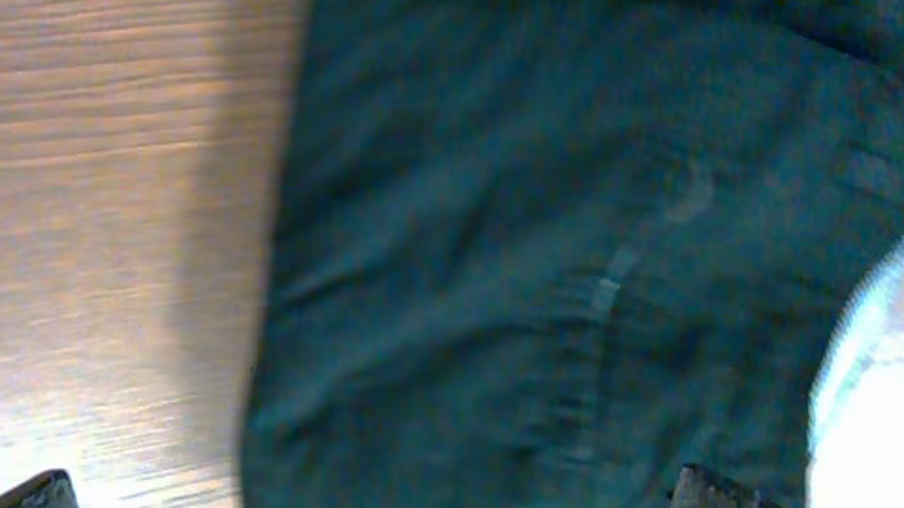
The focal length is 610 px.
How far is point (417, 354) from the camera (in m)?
0.247
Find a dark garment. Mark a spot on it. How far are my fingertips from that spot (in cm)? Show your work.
Where the fingertips would meet: pixel (374, 501), depth ≈ 9.5 cm
Dark garment: pixel (628, 142), depth ≈ 23.9 cm
Ahead = object depth - fingertip depth = 23.9 - 9.5 = 14.4 cm
Right of the fingertips ≈ 9.8 cm
Down from the fingertips ≈ -9.0 cm
Total distance = √(ahead² + right² + down²) = √(14.4² + 9.8² + (-9.0)²) = 19.6 cm
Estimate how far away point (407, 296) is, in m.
0.242
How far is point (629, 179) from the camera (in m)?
0.241
